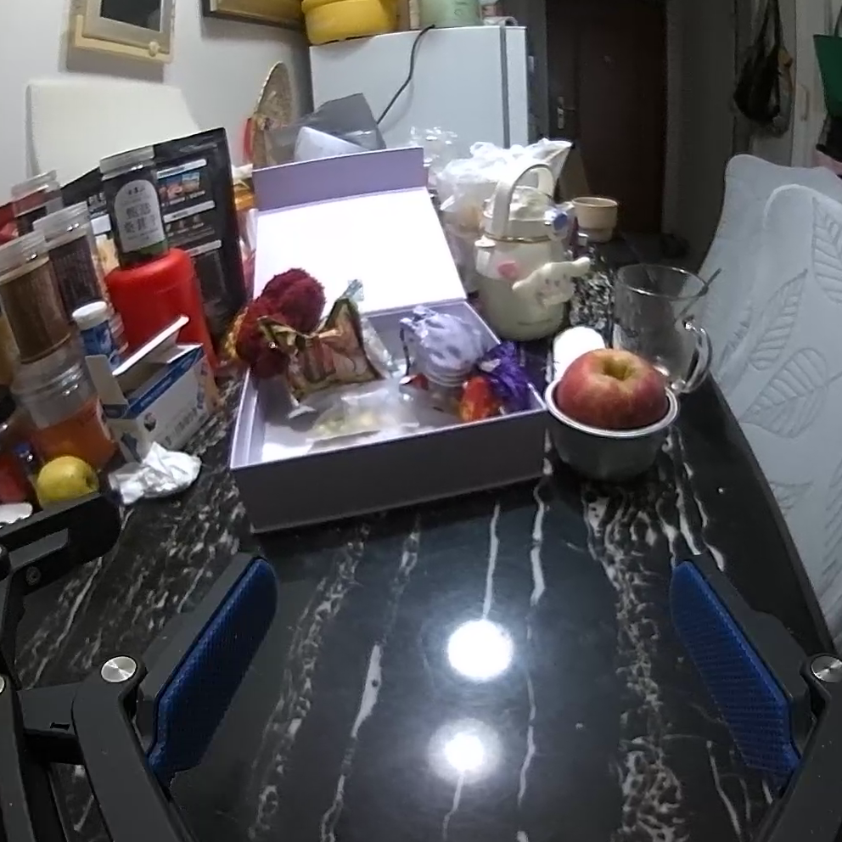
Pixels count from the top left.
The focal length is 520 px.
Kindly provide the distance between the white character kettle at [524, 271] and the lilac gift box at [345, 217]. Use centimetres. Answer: Around 24cm, point to point.
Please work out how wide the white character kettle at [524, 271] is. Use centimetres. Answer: 10cm wide.
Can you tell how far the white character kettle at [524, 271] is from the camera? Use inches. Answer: Estimated at 20in.
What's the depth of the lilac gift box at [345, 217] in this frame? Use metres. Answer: The depth is 0.60m.
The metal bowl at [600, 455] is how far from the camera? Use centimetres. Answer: The metal bowl at [600, 455] sits about 35cm away.
